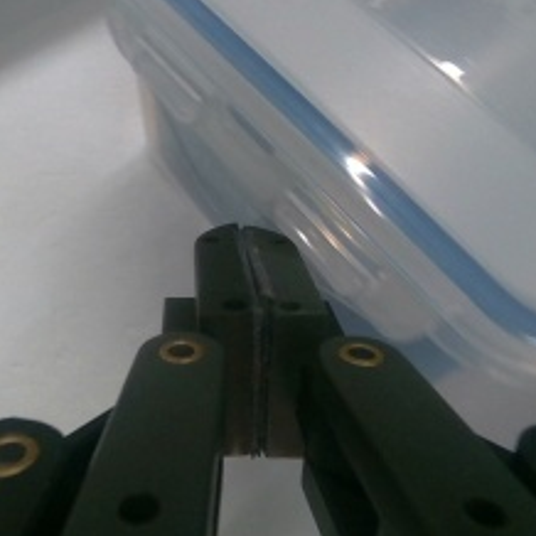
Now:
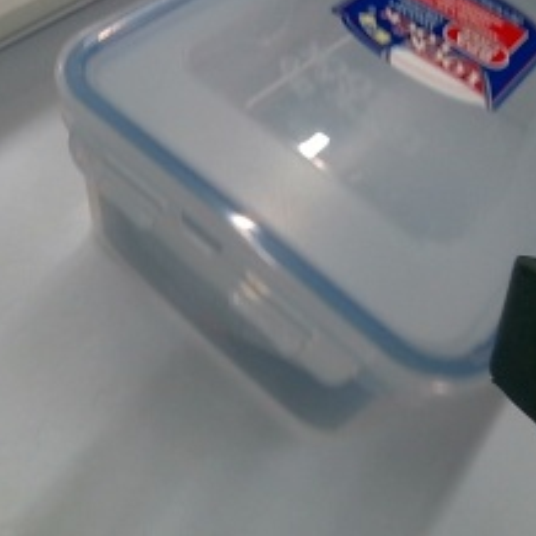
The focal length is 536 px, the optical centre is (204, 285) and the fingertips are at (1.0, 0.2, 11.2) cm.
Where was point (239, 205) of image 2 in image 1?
[310, 98]
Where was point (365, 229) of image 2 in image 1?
[485, 149]
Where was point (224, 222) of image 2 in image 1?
[283, 117]
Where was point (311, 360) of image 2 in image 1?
[373, 305]
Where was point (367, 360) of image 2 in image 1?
[450, 313]
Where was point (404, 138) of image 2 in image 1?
out of view
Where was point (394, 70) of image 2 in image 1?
out of view
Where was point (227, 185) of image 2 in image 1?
[298, 73]
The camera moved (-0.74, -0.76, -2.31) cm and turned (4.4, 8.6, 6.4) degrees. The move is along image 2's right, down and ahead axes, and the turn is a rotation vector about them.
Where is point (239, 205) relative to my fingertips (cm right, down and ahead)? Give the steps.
Match in image 1: (310, 98)
Lens distortion: small
With the camera's turn undone = (310, 98) rotated by (-4.4, -8.6, -6.4) degrees = (209, 140)
Parallax in y = 140 - 205 = -65 px
Pixels from centre = 140 - 285 = -145 px
Depth = (focal length * move down - pixels from centre * move ahead) / parallax = (536 * (-0.76) - (-145) * (-2.31)) / (-65) = (-407.36 - 334.95) / (-65) = -742.31 / (-65) = 11.4 cm
Right of the camera = (x - centre x) * depth / focal length = (239 - 204) * 11.4 / 536 = 0.7 cm
Down from the camera = (y - centre y) * depth / focal length = (205 - 285) * 11.4 / 536 = -1.7 cm
From the fingertips = (right, down, depth) - fingertips = (0.7, -1.7, 11.4) - (1.0, 0.2, 11.2) = (-0.3, -1.9, 0.2) cm
If I closed now, would that point be between the fingertips? maybe
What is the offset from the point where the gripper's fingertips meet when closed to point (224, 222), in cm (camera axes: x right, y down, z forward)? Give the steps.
Match in image 1: (283, 117)
Lens distortion: small
With the camera's turn undone = (283, 117) rotated by (-4.4, -8.6, -6.4) degrees = (185, 159)
Parallax in y = 159 - 222 = -63 px
Pixels from centre = 159 - 285 = -126 px
Depth = (focal length * move down - pixels from centre * move ahead) / parallax = (536 * (-0.76) - (-126) * (-2.31)) / (-63) = (-407.36 - 291.06) / (-63) = -698.42 / (-63) = 11.1 cm
Right of the camera = (x - centre x) * depth / focal length = (224 - 204) * 11.1 / 536 = 0.4 cm
Down from the camera = (y - centre y) * depth / focal length = (222 - 285) * 11.1 / 536 = -1.3 cm
From the fingertips = (right, down, depth) - fingertips = (0.4, -1.3, 11.1) - (1.0, 0.2, 11.2) = (-0.6, -1.5, -0.1) cm
If I closed now, would that point be between the fingertips? maybe
